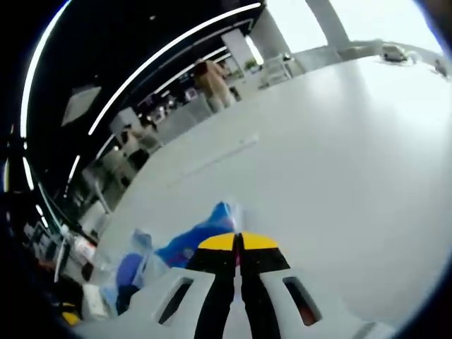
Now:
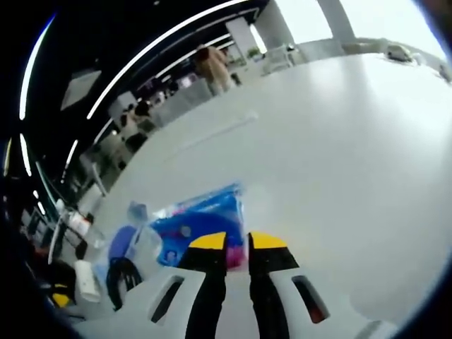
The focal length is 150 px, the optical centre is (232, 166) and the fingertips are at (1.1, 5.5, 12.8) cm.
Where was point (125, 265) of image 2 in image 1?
[133, 290]
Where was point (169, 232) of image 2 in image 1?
[173, 257]
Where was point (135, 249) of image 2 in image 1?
[143, 277]
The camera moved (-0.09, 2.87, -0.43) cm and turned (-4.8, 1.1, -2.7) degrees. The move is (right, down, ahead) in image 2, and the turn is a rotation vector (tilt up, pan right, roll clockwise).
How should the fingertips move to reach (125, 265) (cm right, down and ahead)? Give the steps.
In image 1: (133, 290)
Lens distortion: too large to triangulate
Depth by eye ~ 15.2 cm
Right of the camera ~ -16.9 cm
Down from the camera ~ 15.7 cm
Offset = (right, down, depth) - fingertips = (-16.9, 15.7, 15.2) - (1.1, 5.5, 12.8) = (-18.0, 10.2, 2.4) cm
Would the fingertips close on that exact spot? no
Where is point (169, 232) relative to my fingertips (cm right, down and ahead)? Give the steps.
In image 1: (173, 257)
Lens distortion: too large to triangulate
Depth by eye ~ 17.0 cm
Right of the camera ~ -8.2 cm
Down from the camera ~ 8.7 cm
Offset = (right, down, depth) - fingertips = (-8.2, 8.7, 17.0) - (1.1, 5.5, 12.8) = (-9.3, 3.2, 4.2) cm
Would the fingertips close on that exact spot? no
